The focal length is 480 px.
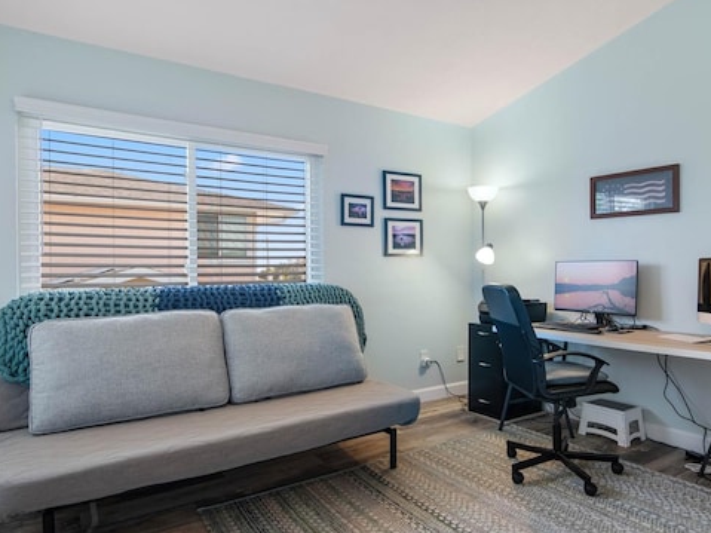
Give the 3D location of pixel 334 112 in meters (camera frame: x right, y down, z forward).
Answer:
(-0.14, -1.10, 3.47)

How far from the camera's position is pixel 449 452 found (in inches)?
109

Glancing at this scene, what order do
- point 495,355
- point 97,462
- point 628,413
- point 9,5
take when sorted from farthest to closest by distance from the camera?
point 495,355 > point 628,413 > point 9,5 > point 97,462

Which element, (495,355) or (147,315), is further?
(495,355)

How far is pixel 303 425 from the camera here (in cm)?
224

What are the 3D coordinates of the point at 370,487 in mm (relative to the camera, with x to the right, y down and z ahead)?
(77, 1094, 2342)

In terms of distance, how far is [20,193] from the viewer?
8.43 feet

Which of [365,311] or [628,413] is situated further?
[365,311]

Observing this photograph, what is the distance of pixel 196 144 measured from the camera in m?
3.05

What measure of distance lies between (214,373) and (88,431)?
1.90ft

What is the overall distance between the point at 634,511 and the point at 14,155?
338 cm

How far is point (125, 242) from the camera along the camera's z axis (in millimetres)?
2844

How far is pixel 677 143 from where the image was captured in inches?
109

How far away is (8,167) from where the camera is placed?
8.28 feet

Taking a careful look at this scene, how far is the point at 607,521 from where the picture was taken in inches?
76.1

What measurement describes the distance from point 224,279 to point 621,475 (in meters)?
2.54

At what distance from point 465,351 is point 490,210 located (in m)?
1.24

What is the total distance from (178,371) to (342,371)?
89cm

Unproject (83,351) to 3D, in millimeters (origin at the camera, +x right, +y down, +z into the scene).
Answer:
(-1224, 387, 2260)

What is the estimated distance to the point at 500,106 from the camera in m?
3.82

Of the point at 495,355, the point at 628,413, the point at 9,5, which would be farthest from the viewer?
the point at 495,355

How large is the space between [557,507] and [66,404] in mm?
2208

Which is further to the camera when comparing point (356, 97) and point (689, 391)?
point (356, 97)
